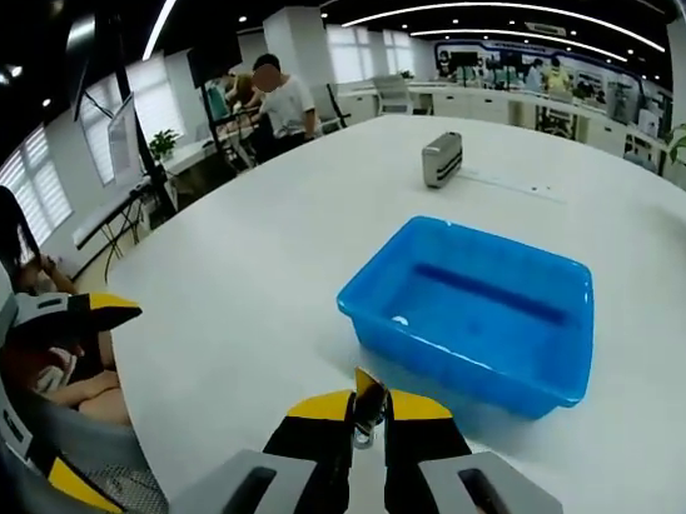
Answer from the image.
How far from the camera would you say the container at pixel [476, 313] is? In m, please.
Approximately 0.20 m.
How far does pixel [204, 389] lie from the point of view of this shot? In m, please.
Approximately 0.19 m.
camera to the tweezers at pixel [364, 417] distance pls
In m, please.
Approximately 0.10 m.
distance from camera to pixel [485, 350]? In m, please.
Approximately 0.17 m.
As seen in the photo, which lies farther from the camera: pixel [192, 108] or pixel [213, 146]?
Pixel [192, 108].
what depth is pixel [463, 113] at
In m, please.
Approximately 2.00 m.
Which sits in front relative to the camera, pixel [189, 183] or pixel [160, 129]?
Pixel [189, 183].
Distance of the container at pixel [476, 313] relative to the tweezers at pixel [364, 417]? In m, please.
Approximately 0.14 m.
